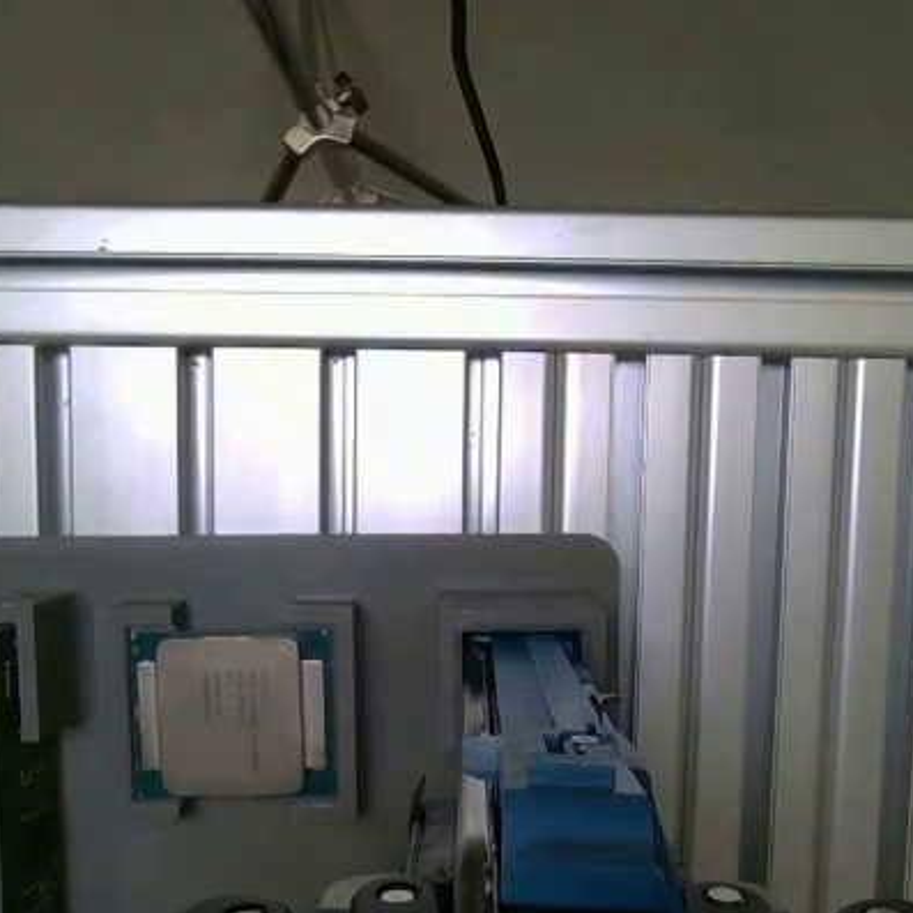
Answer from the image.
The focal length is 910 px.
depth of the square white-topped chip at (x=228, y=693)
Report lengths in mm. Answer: 229 mm
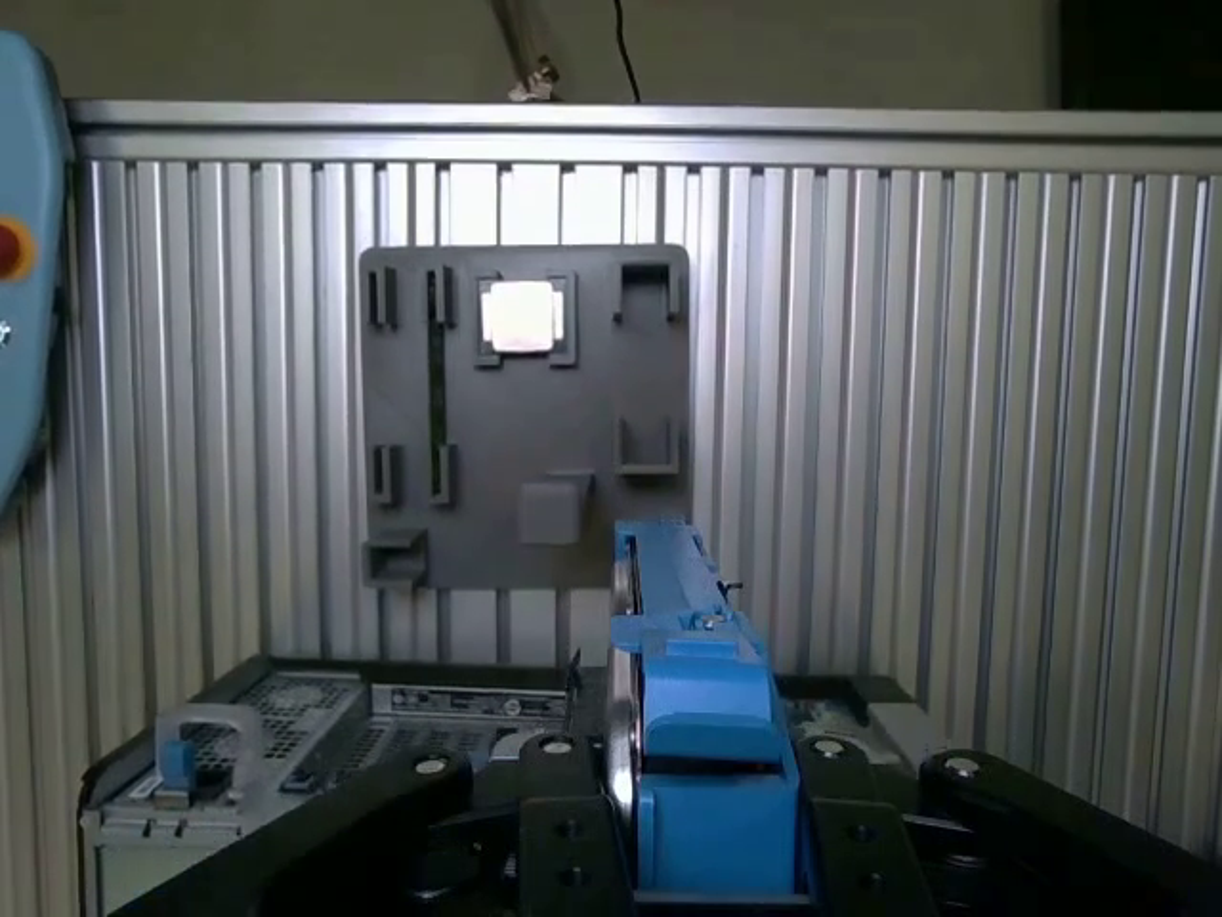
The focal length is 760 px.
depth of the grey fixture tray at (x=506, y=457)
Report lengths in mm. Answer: 474 mm
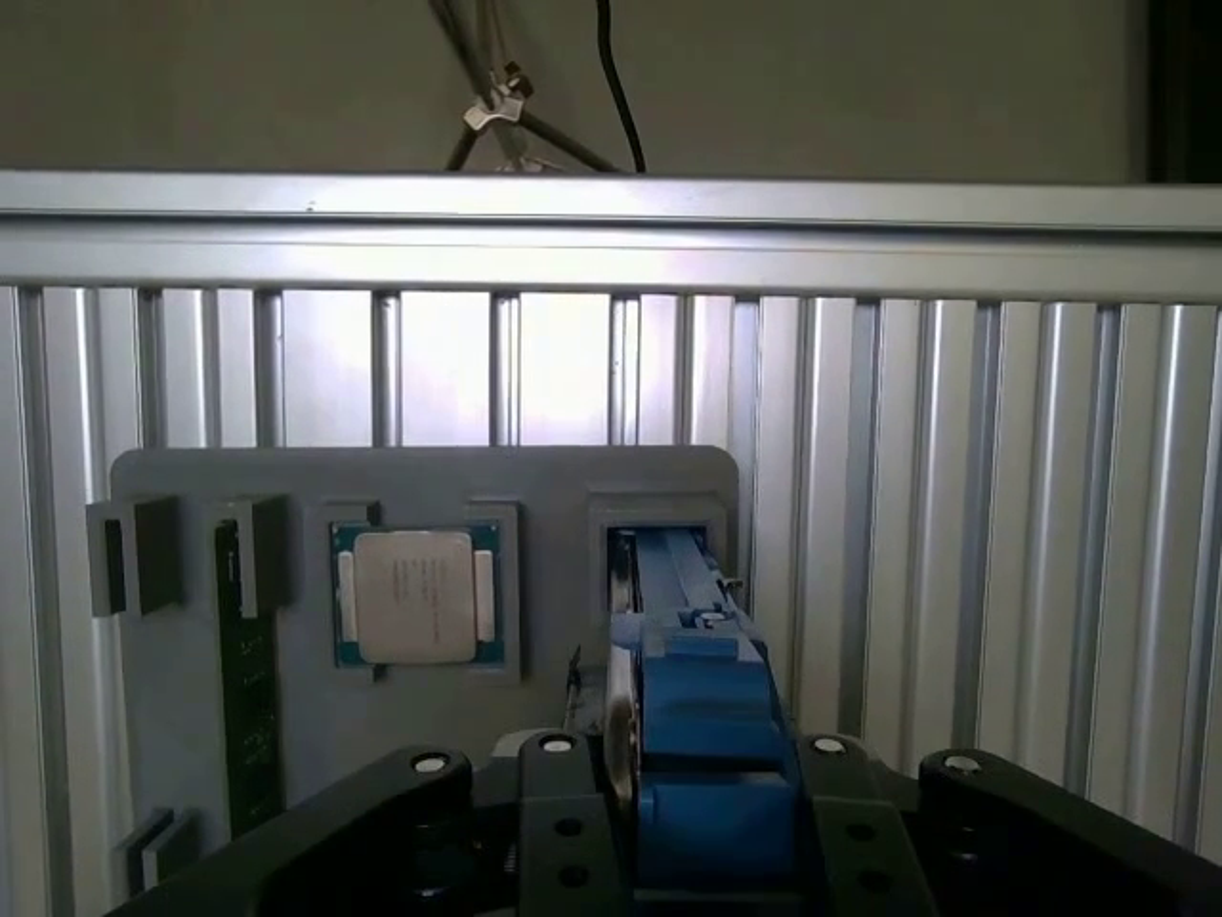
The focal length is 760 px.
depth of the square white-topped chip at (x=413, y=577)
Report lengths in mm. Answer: 230 mm
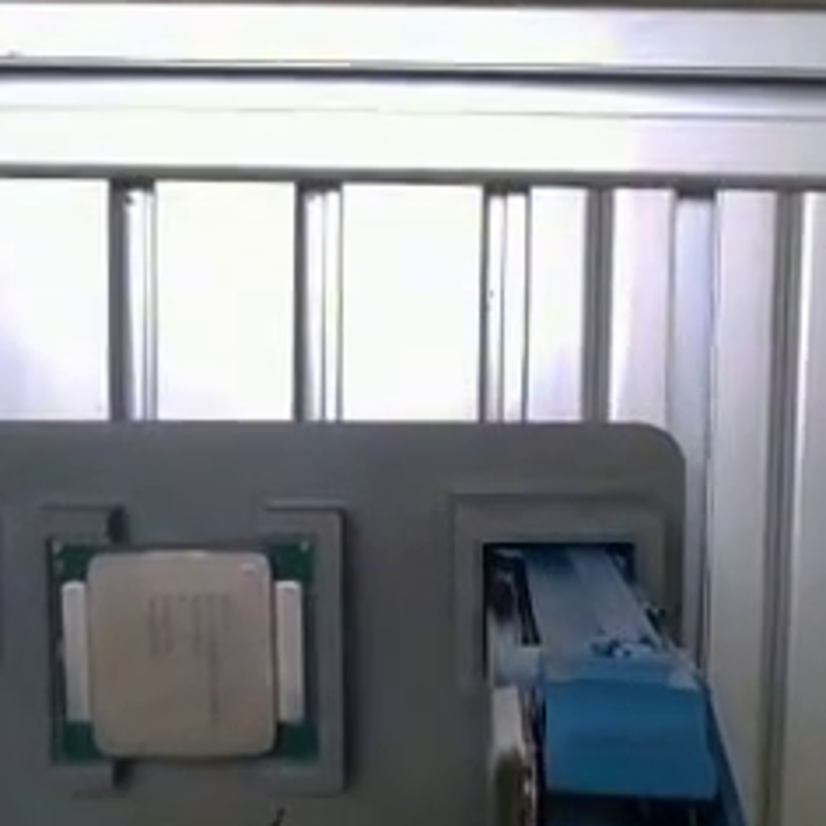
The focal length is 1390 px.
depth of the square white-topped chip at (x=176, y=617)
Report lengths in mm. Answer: 272 mm
